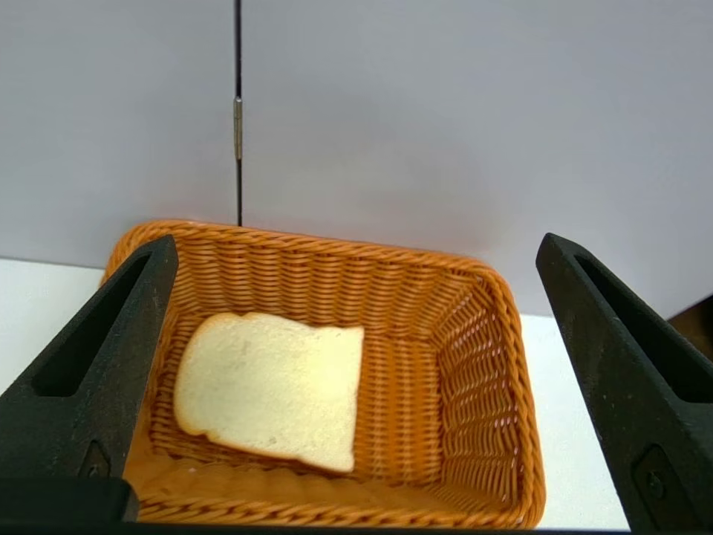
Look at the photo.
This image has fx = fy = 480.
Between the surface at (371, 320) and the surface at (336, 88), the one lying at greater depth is the surface at (371, 320).
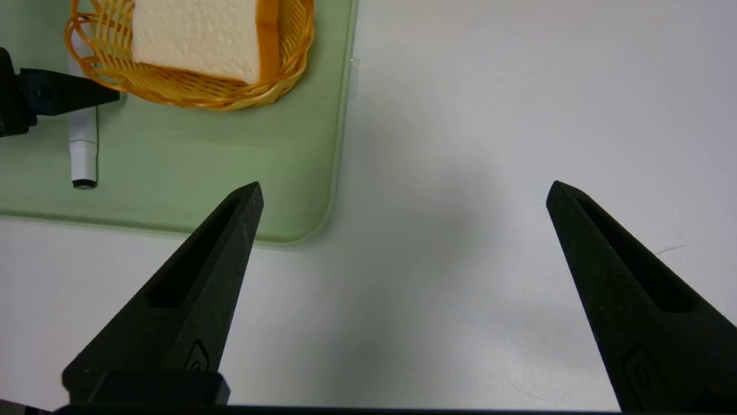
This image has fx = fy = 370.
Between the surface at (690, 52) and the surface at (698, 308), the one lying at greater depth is the surface at (690, 52).
